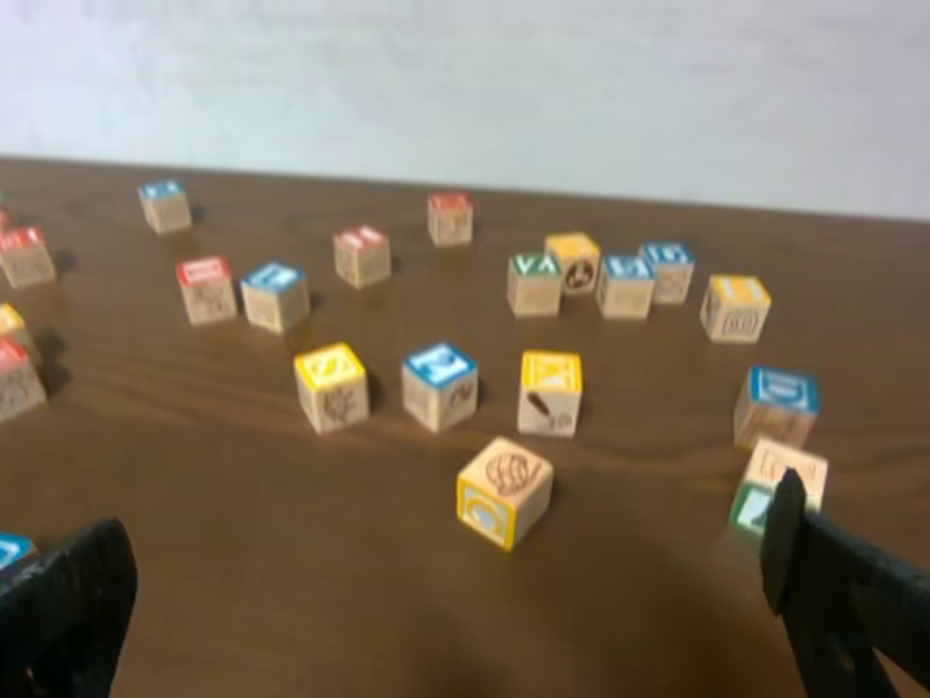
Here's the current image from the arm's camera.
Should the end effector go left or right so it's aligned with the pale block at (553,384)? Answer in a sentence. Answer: Aligning the TCP with the pale block at (553,384) requires a shift to the right.
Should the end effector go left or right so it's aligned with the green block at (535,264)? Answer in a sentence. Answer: Aligning the TCP with the green block at (535,264) requires a shift to the right.
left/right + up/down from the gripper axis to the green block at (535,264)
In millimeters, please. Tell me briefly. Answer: Move the gripper 57 mm right and 52 mm down.
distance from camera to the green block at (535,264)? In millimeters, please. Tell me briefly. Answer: The depth of the green block at (535,264) is 413 mm.
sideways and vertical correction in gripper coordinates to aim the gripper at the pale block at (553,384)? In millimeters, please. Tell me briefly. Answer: You'd move 52 mm right and 76 mm down.
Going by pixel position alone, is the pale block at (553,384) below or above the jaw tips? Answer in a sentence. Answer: In the picture, the pale block at (553,384) is above the jaw tips.
